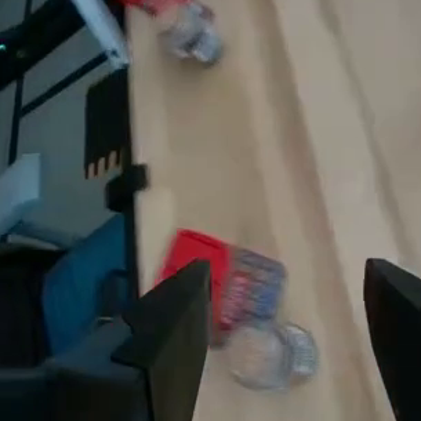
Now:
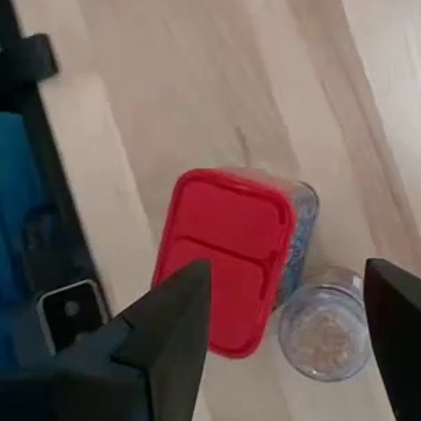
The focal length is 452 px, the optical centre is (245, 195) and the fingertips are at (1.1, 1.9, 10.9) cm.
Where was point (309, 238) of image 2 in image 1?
[276, 302]
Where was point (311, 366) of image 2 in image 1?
[247, 379]
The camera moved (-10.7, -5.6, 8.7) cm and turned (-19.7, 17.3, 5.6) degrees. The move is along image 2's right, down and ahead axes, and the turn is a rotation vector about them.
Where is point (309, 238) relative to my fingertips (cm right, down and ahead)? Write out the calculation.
In image 1: (276, 302)
Lens distortion: small
Corrected for the turn = (276, 302) rotated by (19.7, -17.3, -5.6) degrees = (140, 147)
Parallax in x = 140 − 309 = -169 px
Pixels from centre = 140 − 245 = -105 px
Depth = (focal length × move right − pixels from centre × move ahead) / parallax = (452 × (-10.7) − (-105) × 8.7) / (-169) = (-4836.4 − (-913.5)) / (-169) = -3922.9 / (-169) = 23.2 cm
Right of the camera = (x − centre x) × depth / focal length = (309 − 245) × 23.2 / 452 = 3.3 cm
Down from the camera = (y − centre y) × depth / focal length = (238 − 195) × 23.2 / 452 = 2.2 cm
From the fingertips = (right, down, depth) − fingertips = (3.3, 2.2, 23.2) − (1.1, 1.9, 10.9) = (2.2, 0.3, 12.3) cm
Between the fingers? no
